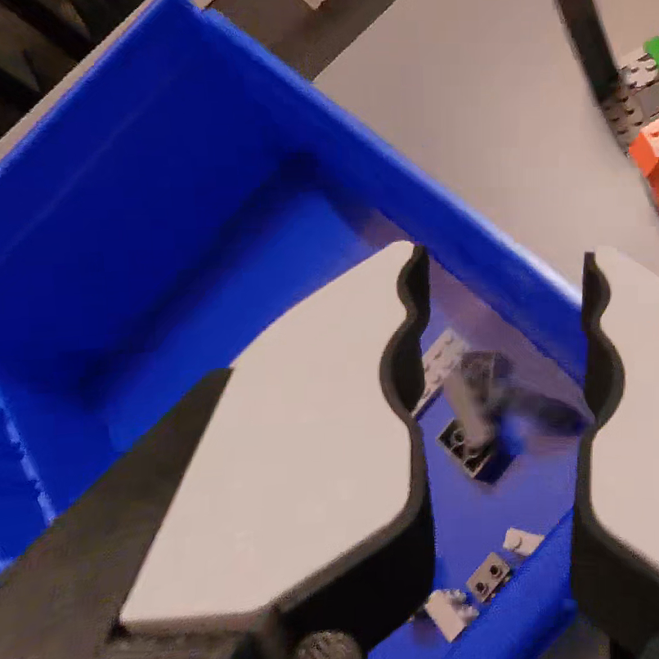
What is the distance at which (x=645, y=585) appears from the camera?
62 mm

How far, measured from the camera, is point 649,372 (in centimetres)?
8.4

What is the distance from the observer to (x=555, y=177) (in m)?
0.29

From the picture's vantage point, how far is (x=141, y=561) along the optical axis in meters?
0.07

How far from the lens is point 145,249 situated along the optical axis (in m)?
0.39

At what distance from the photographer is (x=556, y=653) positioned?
0.23m

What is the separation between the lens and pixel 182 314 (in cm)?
40.1

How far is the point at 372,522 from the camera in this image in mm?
73
